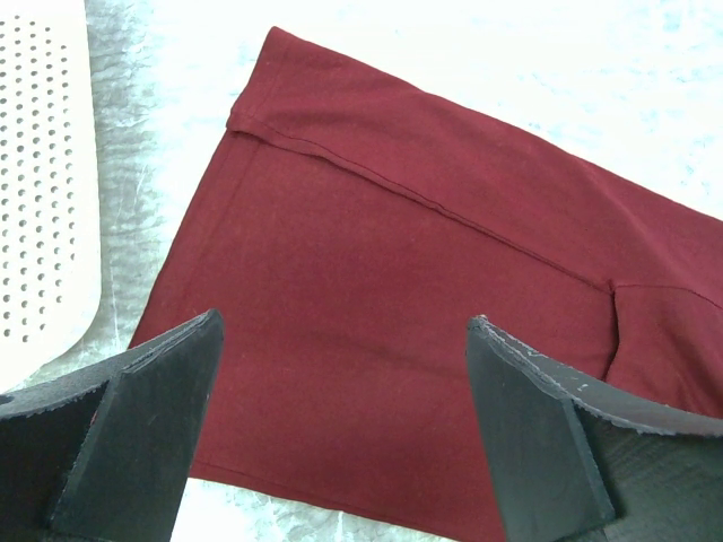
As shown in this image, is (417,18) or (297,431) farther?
(417,18)

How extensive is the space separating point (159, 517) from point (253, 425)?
0.691 ft

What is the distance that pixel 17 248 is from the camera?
1.006ft

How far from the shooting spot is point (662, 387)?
0.38 m

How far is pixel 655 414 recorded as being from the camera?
7.1 cm

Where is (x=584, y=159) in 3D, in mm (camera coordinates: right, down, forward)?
(216, -110, 422)

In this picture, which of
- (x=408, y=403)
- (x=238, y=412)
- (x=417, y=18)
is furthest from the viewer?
(x=417, y=18)

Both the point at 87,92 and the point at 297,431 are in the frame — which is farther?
the point at 87,92

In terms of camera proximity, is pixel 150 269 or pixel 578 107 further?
pixel 578 107

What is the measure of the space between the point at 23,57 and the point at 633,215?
1.775 ft

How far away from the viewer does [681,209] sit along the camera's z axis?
0.43m

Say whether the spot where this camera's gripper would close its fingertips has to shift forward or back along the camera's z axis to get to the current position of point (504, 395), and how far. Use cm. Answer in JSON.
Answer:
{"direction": "back", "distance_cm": 3.9}

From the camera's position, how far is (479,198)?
0.39 m

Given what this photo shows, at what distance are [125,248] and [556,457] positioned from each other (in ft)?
1.07

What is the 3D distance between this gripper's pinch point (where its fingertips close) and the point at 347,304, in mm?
195

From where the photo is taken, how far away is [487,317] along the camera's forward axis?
1.190 feet

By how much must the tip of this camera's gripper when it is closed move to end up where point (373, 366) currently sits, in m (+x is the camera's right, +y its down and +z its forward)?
(0.016, 0.052, 0.186)

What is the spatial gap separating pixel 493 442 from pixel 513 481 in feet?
0.05

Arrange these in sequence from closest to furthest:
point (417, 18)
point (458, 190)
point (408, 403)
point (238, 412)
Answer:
point (238, 412), point (408, 403), point (458, 190), point (417, 18)

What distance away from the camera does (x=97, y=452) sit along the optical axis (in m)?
0.08

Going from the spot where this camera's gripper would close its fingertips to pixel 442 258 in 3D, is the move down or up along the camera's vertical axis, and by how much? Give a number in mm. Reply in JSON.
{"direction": "up", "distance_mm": 31}

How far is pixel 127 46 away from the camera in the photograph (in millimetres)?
369

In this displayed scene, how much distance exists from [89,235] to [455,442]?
0.31 metres

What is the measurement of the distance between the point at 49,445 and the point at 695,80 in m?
0.65

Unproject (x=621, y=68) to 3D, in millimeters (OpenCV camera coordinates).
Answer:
(285, -224, 475)

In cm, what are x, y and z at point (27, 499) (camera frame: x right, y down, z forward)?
(-5.0, 3.4, 6.5)

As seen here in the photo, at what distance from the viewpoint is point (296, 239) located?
0.35 meters
